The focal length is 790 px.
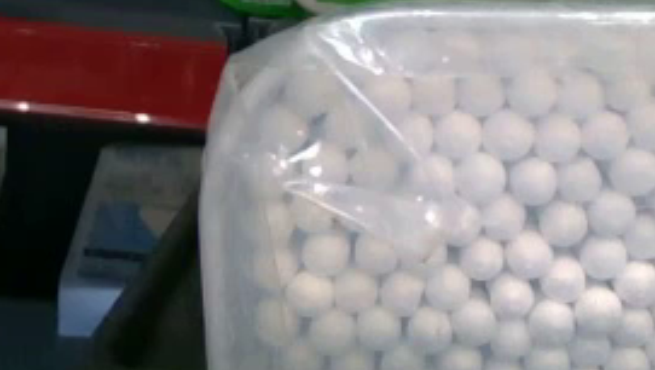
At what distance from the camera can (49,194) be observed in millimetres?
749

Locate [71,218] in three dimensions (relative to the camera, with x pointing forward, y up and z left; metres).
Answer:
(0.742, -0.029, 0.223)

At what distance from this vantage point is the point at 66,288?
67.8cm

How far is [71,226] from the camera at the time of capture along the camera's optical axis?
0.740 metres

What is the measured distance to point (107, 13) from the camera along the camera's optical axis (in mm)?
344

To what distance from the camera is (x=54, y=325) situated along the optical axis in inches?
27.66

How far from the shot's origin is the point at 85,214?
0.710 m

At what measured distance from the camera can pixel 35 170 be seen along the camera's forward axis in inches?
29.76

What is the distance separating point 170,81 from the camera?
0.350 metres

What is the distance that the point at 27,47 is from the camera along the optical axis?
34.1cm
